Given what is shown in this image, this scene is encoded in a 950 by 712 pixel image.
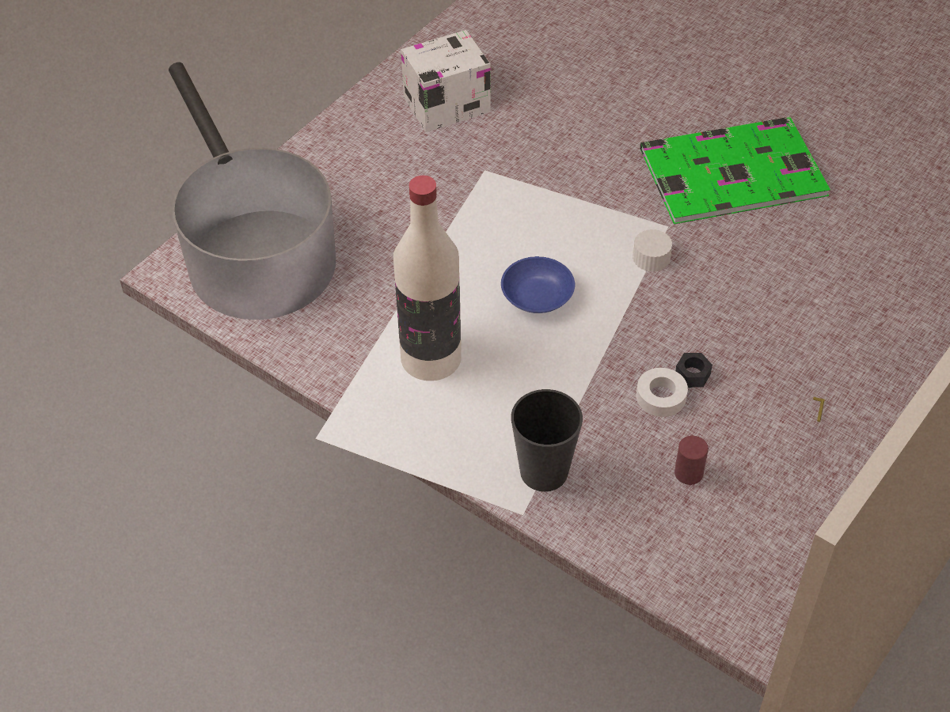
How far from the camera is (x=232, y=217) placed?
202.6 cm

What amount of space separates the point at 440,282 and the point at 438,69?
483mm

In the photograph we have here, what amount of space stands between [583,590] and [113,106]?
1592 mm

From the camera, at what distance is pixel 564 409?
171.6 centimetres

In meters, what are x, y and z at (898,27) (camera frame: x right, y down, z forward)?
(0.644, -0.500, 2.275)

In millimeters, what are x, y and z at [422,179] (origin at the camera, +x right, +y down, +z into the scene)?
(-58, -195, 1648)

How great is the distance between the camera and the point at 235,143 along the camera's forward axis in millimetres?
3277

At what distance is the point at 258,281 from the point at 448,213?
30.8 cm

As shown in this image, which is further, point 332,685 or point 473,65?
point 332,685

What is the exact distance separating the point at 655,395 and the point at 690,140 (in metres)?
0.448

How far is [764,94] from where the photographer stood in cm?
218.2

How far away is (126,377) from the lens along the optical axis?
286.9 centimetres

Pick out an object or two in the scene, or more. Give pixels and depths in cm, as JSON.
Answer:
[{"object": "bowl", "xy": [537, 284], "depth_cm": 194.6}, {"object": "nut", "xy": [697, 363], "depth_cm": 185.5}]

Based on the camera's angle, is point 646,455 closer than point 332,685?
Yes

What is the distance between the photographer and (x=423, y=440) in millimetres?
1796

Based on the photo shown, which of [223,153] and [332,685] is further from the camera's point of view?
[332,685]

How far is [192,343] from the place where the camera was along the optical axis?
2921 millimetres

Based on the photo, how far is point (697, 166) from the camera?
2.071 m
